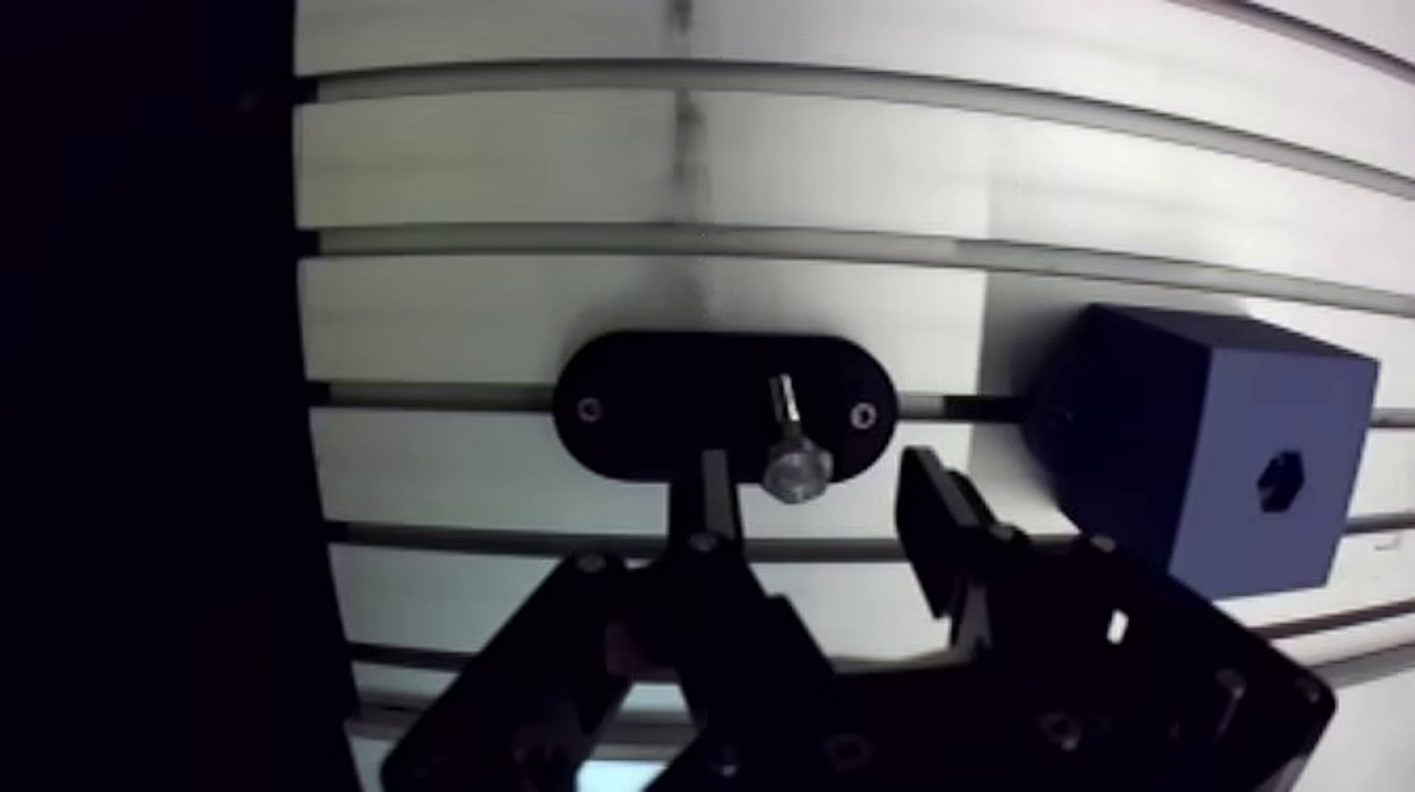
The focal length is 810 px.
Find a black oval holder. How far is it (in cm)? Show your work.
Pixel: (660, 392)
Opposite edges: (552, 406), (898, 406)
Span in the image = 898 - 552 = 346 px
True span ~ 10.4 cm
Distance from the camera = focal length * true span / span in the image = 810 * 10.4 / 346 = 24.3 cm
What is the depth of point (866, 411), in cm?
23.9
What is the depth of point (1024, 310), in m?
0.242
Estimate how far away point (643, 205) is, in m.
0.234
